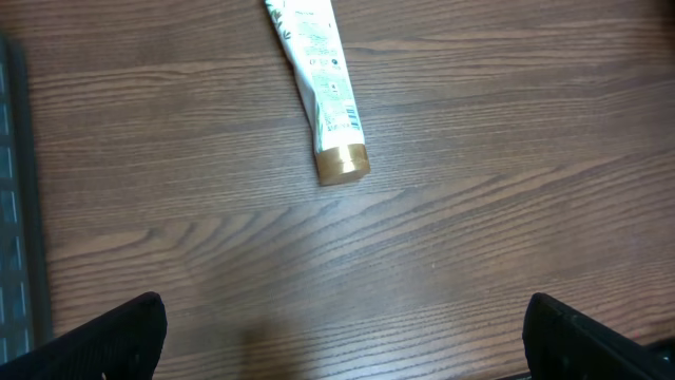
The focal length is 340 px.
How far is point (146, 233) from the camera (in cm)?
32.6
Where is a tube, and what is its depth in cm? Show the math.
Position in the image: (303, 17)
Endpoints: (300, 93), (348, 79)
Size in pixels = √((348 − 300)² + (93 − 79)²) = 50 px
Actual size ≈ 4.7 cm
Distance = focal length × actual size ÷ size in pixels = 340 × 4.7 ÷ 50 = 32.0 cm
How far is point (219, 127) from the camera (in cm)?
34.2
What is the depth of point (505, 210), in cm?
36.6
